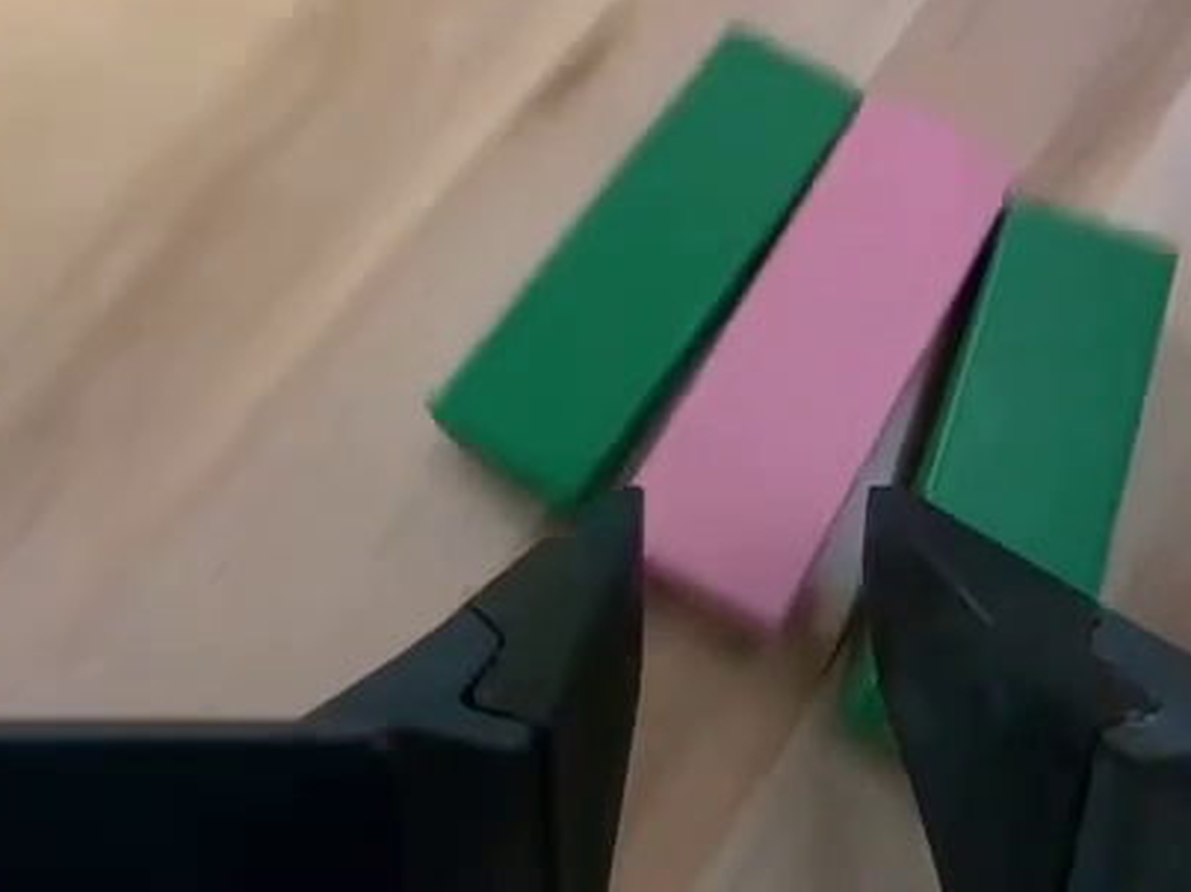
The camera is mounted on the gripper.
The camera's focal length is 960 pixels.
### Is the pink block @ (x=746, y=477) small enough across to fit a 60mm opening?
Yes

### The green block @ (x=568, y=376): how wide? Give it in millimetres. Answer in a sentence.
It's about 25mm across.

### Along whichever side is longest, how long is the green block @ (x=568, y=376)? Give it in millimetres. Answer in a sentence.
I'd guess 76mm.

